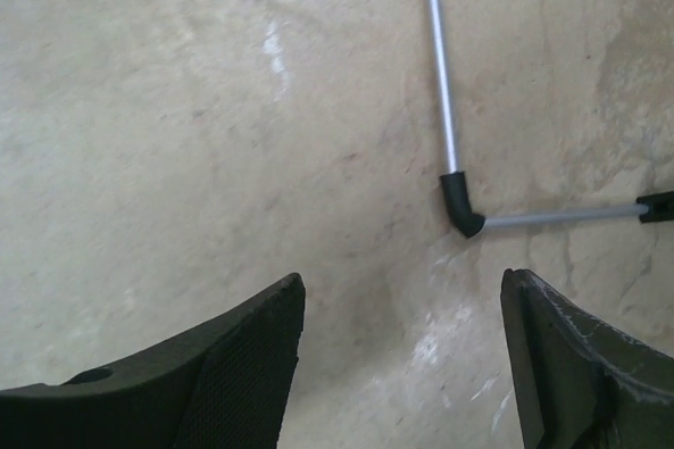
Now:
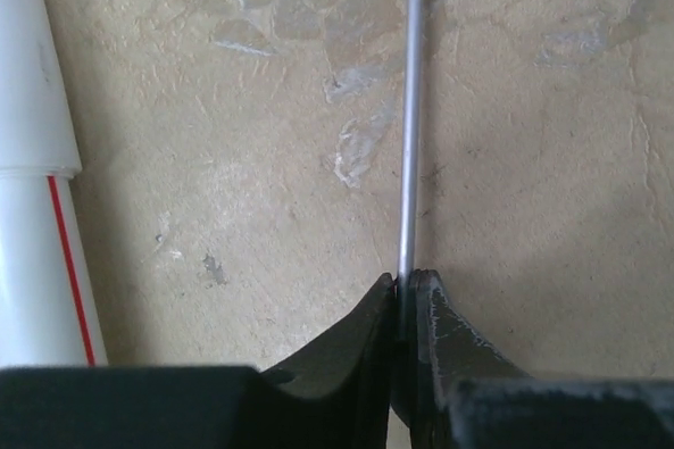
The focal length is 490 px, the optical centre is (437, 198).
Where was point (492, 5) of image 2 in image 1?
out of view
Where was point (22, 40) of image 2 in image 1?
out of view
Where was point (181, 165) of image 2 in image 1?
out of view
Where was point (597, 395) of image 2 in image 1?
on the gripper
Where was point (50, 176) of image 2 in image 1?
out of view
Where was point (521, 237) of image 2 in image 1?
out of view
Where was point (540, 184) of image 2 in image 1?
out of view
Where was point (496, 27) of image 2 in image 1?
out of view
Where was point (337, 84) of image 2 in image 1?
out of view
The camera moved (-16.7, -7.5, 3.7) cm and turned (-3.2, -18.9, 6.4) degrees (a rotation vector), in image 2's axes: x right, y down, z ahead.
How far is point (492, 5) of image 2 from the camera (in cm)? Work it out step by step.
Same point in image 1: out of view, so can't triangulate
Depth: about 15.9 cm
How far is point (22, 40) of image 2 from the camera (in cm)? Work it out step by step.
Same point in image 1: out of view, so can't triangulate
Depth: about 14.1 cm
